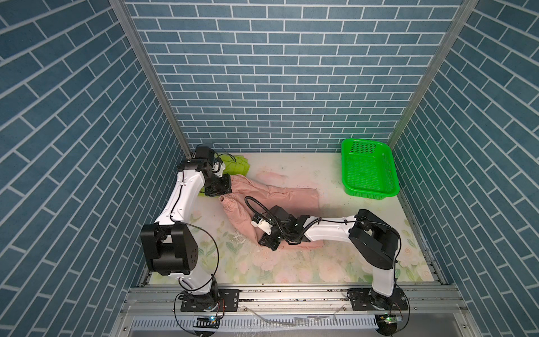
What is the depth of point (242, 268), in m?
0.831
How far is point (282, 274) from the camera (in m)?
0.814
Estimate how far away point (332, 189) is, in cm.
108.9
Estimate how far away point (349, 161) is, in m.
1.216
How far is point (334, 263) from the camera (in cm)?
84.6
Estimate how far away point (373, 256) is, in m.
0.492
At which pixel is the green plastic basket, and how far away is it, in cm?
(369, 167), 118.2 cm
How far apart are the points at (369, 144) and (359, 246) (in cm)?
84.3
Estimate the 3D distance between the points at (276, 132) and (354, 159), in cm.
48.7
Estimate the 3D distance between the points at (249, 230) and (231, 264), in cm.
15.6
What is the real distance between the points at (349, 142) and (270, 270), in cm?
80.5
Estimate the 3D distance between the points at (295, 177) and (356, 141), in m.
0.415
